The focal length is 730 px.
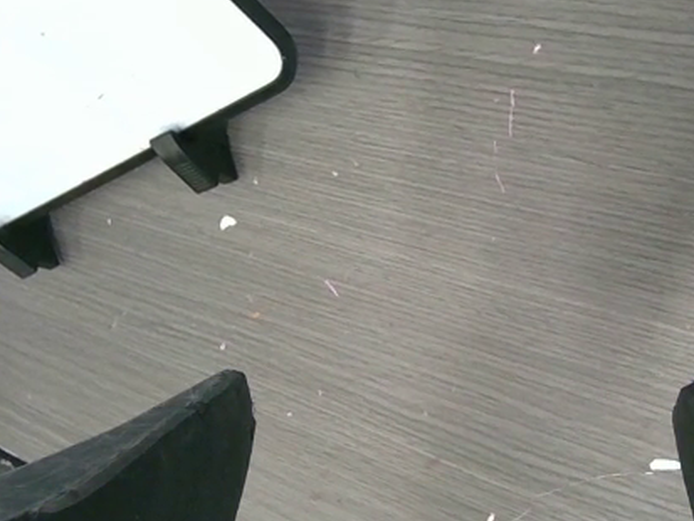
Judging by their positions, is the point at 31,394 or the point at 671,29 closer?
the point at 671,29

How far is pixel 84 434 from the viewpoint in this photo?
17.89 inches

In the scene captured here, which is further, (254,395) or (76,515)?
(254,395)

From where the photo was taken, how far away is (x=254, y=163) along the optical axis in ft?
1.146

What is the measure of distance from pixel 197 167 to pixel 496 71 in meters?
0.139

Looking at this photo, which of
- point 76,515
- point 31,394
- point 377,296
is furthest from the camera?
point 31,394

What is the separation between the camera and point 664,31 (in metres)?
0.237

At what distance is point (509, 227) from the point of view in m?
0.280

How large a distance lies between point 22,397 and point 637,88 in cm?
41.0

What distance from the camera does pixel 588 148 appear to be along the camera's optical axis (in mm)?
257

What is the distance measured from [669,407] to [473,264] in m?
0.095

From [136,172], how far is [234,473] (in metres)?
0.279

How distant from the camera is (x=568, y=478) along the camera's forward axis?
0.916 ft

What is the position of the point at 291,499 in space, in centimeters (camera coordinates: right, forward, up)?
(-2.7, 36.8, -12.0)

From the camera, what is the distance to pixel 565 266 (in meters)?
0.268

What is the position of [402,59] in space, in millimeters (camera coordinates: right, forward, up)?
(23, 297, 80)

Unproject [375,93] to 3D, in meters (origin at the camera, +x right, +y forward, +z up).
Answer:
(0.013, 0.307, 0.069)

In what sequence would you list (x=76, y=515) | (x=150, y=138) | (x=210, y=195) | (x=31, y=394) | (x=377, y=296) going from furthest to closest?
(x=31, y=394), (x=210, y=195), (x=150, y=138), (x=377, y=296), (x=76, y=515)

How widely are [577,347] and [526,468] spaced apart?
0.191ft

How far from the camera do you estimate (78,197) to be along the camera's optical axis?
42.3cm

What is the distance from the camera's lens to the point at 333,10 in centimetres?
31.3

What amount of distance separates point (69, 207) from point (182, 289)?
8.9 centimetres

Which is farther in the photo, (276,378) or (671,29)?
(276,378)
